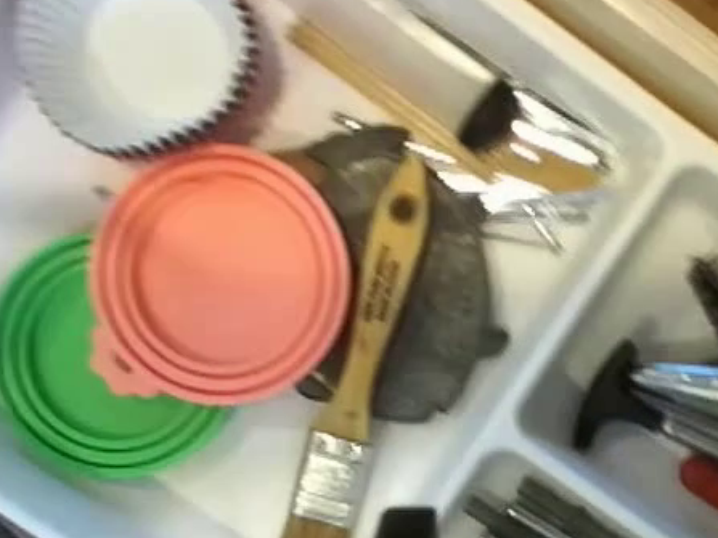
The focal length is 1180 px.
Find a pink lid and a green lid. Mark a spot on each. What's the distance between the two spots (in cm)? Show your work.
Pink lid: at (224, 251), depth ≈ 42.4 cm
Green lid: at (101, 436), depth ≈ 43.5 cm
Gap across the image ≈ 8.2 cm
Depth gap = 43.5 - 42.4 = 1.1 cm
Total distance = √(gap across the image² + depth gap²) = √(8.2² + 1.1²) = 8.3 cm
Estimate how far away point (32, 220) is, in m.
0.433
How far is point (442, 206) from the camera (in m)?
0.431
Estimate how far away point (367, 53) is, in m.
0.422
